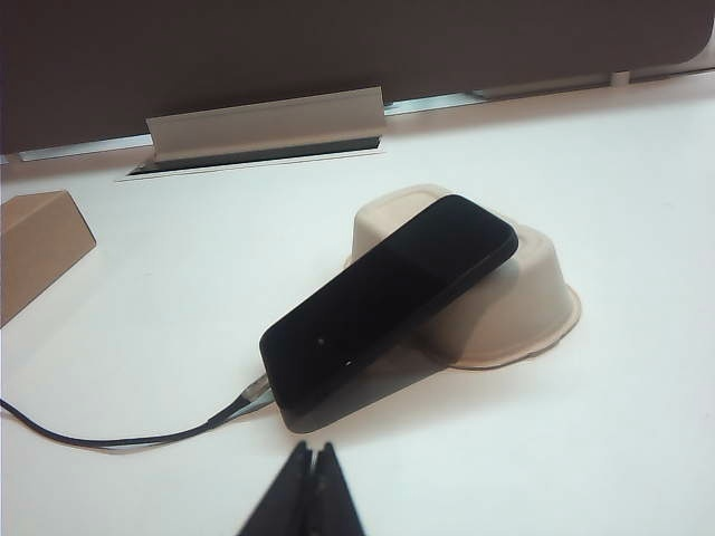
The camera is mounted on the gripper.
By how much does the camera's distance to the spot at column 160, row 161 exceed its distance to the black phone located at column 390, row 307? 48.9 cm
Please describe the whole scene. A dark phone with a cable plugged into its lower end rests at an angle against an off-white moulded object on a white surface. Part of a brown, box-like object is visible at the left edge, and a wide dark panel spans the top of the view. The dark tips of a gripper appear at the bottom.
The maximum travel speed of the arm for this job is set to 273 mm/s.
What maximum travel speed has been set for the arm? The maximum travel speed of the arm is set to 273 mm/s.
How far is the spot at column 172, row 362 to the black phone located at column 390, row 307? 17.2 cm
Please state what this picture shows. The picture shows a smartphone with a cable attached, leaning against an upturned moulded object on a pale surface.
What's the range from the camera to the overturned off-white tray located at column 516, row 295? 29.5 cm
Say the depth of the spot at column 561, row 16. 64.5 cm
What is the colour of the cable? Mostly black.
